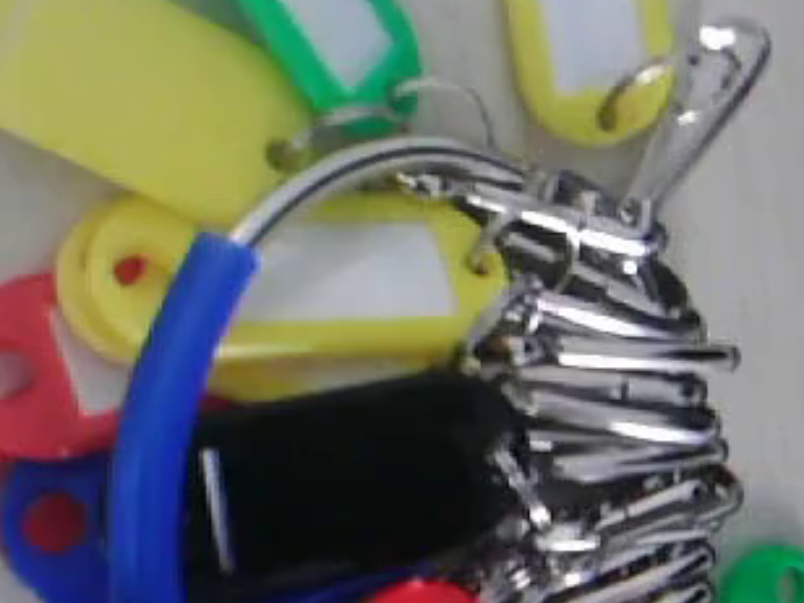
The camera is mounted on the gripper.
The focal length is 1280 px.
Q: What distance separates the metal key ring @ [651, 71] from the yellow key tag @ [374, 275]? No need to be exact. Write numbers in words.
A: Five centimetres
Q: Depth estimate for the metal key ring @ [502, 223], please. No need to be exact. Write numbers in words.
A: Fifteen centimetres
